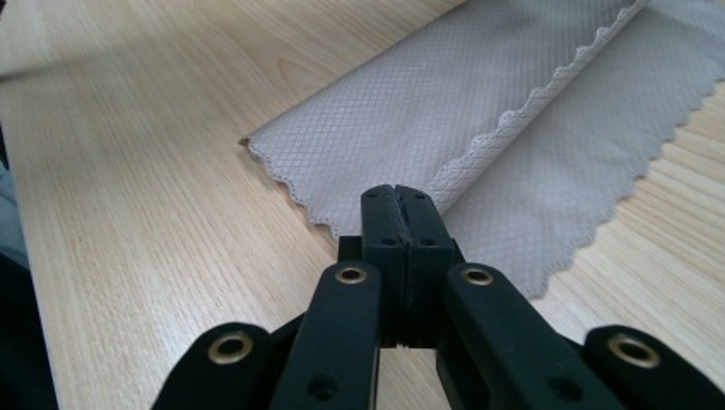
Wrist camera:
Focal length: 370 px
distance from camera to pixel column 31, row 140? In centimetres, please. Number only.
18

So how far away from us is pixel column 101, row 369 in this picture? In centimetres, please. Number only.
12

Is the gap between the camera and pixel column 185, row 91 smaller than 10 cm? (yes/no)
No.

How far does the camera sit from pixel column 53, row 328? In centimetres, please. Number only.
13

